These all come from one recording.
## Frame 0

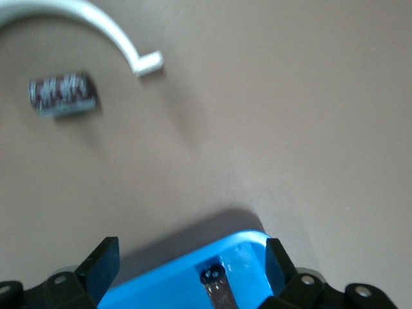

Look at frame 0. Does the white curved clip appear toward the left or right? left
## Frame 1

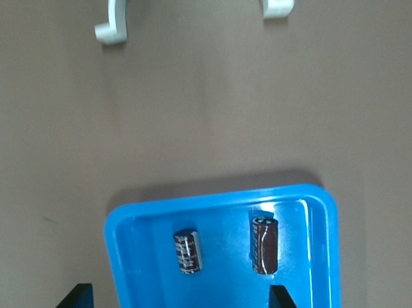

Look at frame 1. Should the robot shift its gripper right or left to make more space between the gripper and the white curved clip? right
